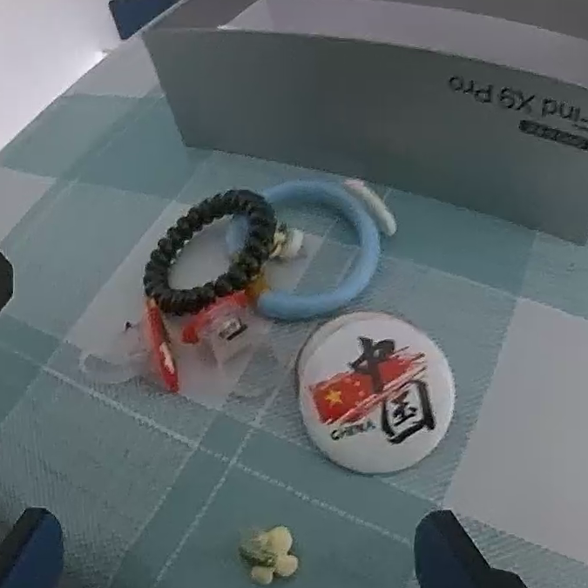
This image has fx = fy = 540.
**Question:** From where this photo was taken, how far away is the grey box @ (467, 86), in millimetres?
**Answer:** approx. 136 mm

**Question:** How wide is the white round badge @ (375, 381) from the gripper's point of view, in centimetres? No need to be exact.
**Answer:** approx. 4 cm

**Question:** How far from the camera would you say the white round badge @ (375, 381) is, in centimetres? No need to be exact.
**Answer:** approx. 14 cm

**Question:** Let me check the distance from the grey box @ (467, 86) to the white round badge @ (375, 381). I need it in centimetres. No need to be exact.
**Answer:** approx. 10 cm

